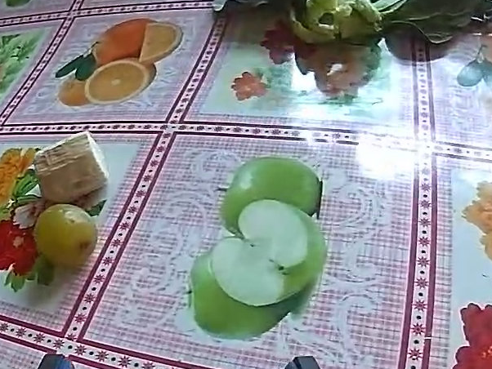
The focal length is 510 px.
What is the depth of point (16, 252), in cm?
22.4
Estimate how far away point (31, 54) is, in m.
0.345
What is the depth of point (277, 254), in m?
0.189
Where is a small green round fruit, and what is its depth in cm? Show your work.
Pixel: (64, 229)
Endpoints: (54, 264), (75, 206)
Span in the image = sqrt((75 - 54)^2 + (264 - 206)^2) = 62 px
Real span: about 2.5 cm
Depth = focal length * real span / span in the image = 510 * 2.5 / 62 = 20.6 cm
